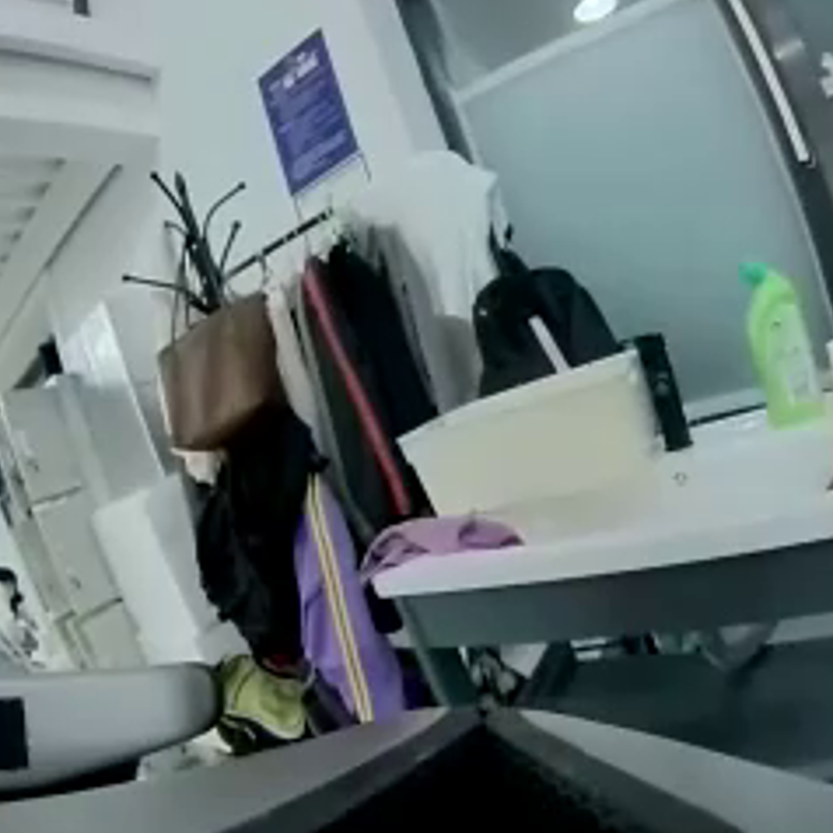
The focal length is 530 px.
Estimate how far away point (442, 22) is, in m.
1.587
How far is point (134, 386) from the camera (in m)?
1.619
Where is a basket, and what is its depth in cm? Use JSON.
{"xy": [533, 446], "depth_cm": 71.6}
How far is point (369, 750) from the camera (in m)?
0.089
